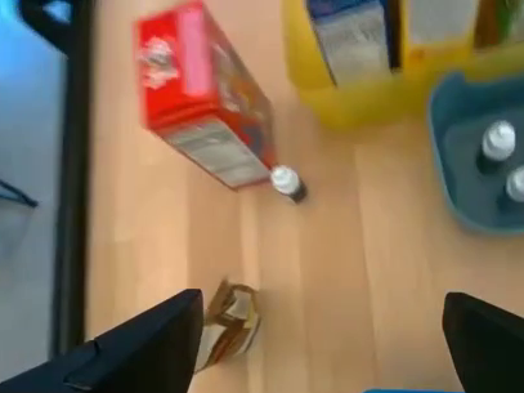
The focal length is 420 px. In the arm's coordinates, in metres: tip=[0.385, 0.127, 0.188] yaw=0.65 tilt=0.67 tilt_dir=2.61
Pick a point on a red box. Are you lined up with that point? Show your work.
Red box: pixel (206, 105)
Going straight down, the gripper lands at: (380, 332)
Offset right in the picture ≈ -0.073 m
Offset up in the picture ≈ 0.114 m
Picture right, in the arm's axes = (cos(yaw), sin(yaw)) = (cos(0.65), sin(0.65)) = (0.796, 0.605)
Picture up, in the arm's axes = (-sin(yaw), cos(yaw)) = (-0.605, 0.796)
Move = offset right * picture right + offset up * picture up = -0.073 * (0.796, 0.605) + 0.114 * (-0.605, 0.796) = (-0.127, 0.047) m
Target = tip + move = (0.385, 0.127) + (-0.127, 0.047) = (0.258, 0.174) m
Length of the move = sqrt((-0.127)^2 + 0.047^2) = 0.135 m
Lined up (within 0.02 m)? 0.135 >= 0.02, so no
